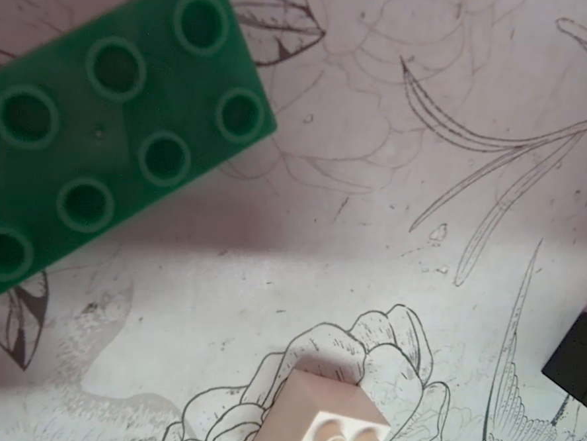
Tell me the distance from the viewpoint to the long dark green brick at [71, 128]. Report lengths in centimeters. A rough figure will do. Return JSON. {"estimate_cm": 8}
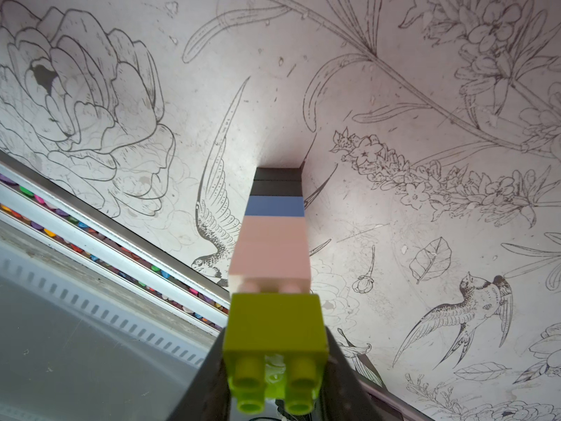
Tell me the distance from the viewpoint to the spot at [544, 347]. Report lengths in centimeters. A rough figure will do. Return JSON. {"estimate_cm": 26}
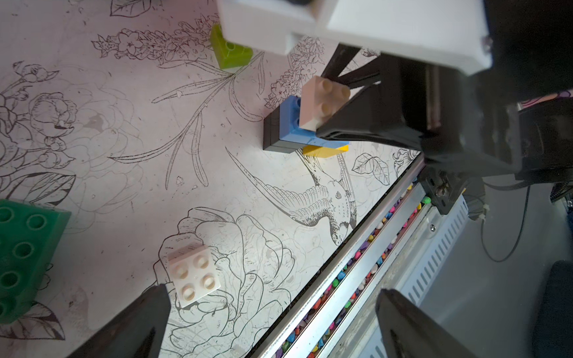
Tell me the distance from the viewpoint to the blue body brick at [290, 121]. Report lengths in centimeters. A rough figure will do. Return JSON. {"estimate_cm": 18}
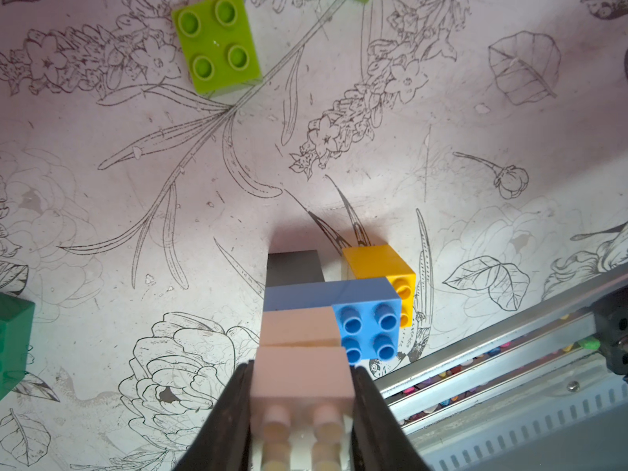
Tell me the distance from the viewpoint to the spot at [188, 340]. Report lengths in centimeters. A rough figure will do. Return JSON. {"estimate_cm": 18}
